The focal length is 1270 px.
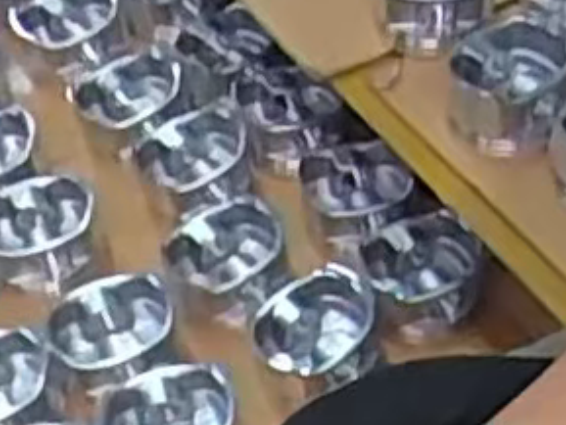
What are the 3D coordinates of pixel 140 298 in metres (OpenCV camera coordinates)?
(-0.086, 0.052, 0.782)

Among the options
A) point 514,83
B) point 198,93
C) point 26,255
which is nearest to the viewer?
point 514,83

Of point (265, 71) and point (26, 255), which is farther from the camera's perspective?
point (265, 71)

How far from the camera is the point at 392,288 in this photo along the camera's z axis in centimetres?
78.2

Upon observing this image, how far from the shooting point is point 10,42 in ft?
3.08

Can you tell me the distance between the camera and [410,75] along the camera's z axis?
0.76m

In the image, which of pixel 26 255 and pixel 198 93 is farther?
pixel 198 93

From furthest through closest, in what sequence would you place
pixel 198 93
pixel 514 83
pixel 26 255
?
pixel 198 93 → pixel 26 255 → pixel 514 83

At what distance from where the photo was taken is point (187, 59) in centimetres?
89.4

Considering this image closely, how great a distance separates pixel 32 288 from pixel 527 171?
327 mm

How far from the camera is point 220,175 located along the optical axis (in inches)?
32.66

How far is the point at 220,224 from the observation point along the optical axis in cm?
80.4

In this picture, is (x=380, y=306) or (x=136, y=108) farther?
(x=136, y=108)

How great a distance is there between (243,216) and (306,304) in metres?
0.08

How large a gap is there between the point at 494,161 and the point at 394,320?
11.8 cm

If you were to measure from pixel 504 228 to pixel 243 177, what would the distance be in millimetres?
219

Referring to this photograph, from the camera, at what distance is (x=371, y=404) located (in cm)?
45.1

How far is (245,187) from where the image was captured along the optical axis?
2.769ft

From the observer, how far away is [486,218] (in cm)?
69.4

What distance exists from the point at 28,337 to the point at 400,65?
272 millimetres

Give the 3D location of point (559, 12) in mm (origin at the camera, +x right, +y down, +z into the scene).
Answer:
(169, -123, 766)

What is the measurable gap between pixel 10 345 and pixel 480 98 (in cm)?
31.2

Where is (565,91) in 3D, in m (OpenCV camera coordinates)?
(0.162, -0.070, 0.716)
